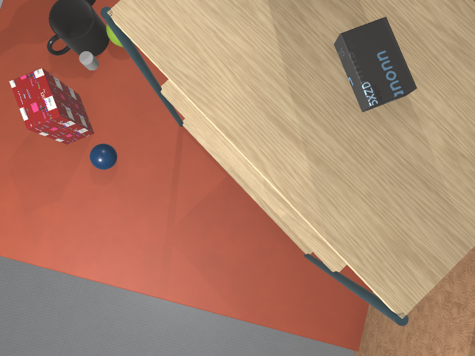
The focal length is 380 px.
When you look at this picture and think about how far things are from the camera, which would you say is nearer, the box at (374, 64) or the cylinder at (89, 61)?
The box.
So is the spot at pixel (50, 51) further from the camera than 67 inches, would you say?
No.
Would the ball at (103, 156) be more than 20 inches from the camera in this shot?
Yes.
Seen from the camera, which is farther off, the spot at pixel (200, 248) or the spot at pixel (464, 209)?
The spot at pixel (200, 248).
